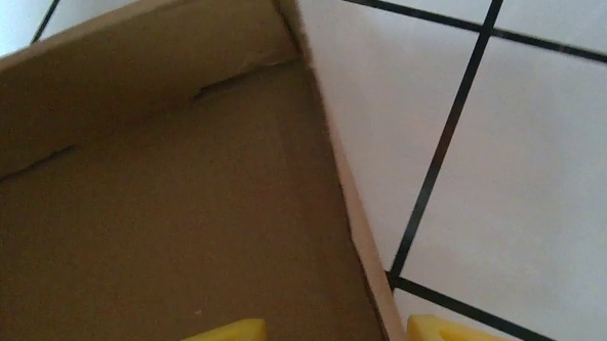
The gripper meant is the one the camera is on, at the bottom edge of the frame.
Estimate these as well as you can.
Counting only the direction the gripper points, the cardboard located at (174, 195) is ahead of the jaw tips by 2.9 in.
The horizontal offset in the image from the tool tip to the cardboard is 2.5 in to the left.
